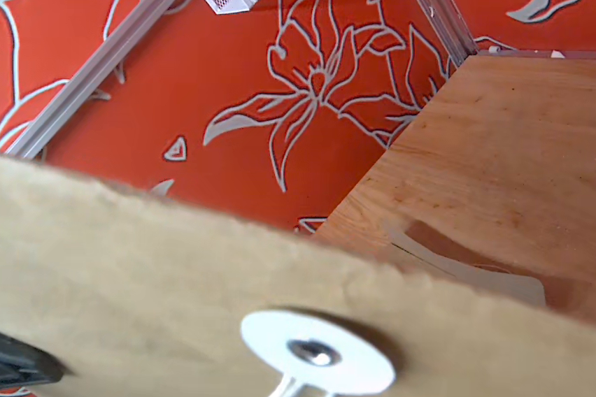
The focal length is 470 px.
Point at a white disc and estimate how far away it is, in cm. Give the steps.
Pixel: (314, 349)
Opposite edges: (242, 322), (392, 382)
Apparent size = √((392 - 242)² + (382 - 322)²) = 162 px
Real size ≈ 2.5 cm
Depth = focal length · real size / apparent size = 470 · 2.5 / 162 = 7.3 cm
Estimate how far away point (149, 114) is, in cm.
71.3
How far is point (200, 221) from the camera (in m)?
0.06
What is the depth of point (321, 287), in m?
0.06
